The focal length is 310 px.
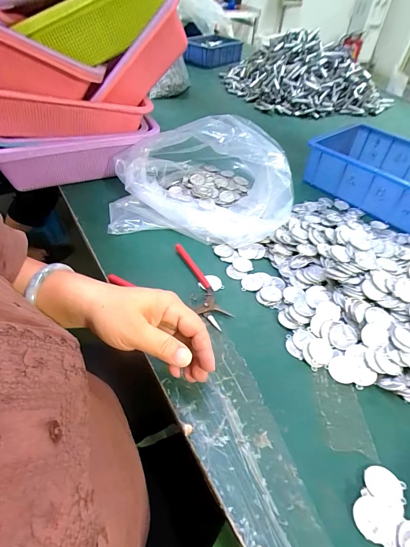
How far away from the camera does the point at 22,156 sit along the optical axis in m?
0.489

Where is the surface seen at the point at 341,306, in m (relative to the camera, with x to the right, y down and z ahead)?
(0.172, 0.041, 0.386)

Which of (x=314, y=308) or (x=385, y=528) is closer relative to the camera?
(x=385, y=528)

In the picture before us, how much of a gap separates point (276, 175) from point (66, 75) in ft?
1.102

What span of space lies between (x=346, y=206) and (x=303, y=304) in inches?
11.86

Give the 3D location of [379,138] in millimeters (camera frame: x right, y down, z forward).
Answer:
(383, -298, 676)

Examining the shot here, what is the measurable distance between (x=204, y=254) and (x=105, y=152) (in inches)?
10.23

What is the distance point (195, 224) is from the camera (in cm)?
48.6

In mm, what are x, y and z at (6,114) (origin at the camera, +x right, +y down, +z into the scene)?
(-297, -238, 460)

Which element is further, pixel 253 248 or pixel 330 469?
pixel 253 248

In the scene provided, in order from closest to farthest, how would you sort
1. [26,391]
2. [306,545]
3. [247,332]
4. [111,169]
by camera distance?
[26,391] → [306,545] → [247,332] → [111,169]

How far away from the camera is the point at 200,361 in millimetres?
276

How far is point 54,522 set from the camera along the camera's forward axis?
0.164 meters

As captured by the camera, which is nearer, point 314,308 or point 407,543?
point 407,543

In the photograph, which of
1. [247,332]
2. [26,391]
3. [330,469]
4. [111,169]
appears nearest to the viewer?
[26,391]

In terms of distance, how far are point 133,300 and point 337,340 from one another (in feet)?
0.817

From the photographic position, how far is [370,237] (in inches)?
18.73

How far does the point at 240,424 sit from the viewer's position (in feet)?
0.992

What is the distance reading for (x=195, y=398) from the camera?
316 millimetres

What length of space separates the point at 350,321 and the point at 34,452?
1.144ft

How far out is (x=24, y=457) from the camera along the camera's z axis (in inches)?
6.58

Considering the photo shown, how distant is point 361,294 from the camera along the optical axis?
0.383 metres

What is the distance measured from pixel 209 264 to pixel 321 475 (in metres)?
0.285
